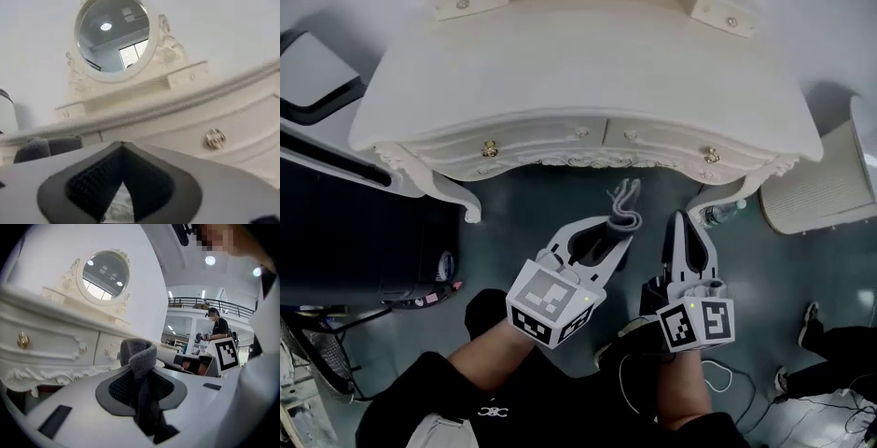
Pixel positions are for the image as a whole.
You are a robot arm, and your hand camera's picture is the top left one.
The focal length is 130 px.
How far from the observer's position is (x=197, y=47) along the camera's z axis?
582 millimetres

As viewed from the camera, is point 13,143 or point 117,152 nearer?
point 117,152

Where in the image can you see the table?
(227, 118)

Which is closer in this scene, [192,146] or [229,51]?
[192,146]

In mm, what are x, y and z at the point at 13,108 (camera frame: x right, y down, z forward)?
(-758, 24, 623)

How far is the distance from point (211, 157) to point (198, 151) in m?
0.026

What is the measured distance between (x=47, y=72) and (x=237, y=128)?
3.118 ft

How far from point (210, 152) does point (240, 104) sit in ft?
0.307

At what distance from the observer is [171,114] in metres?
0.241

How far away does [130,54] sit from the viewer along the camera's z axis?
664mm

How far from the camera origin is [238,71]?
0.189 m

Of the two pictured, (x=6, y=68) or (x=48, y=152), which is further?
(x=6, y=68)

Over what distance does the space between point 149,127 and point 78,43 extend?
2.360ft

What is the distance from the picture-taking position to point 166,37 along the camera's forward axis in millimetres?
592

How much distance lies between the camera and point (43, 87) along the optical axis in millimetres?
736

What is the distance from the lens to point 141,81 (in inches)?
24.43

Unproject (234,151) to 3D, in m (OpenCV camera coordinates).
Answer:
(0.160, 0.073, 0.214)

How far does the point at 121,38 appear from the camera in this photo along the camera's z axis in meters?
0.669
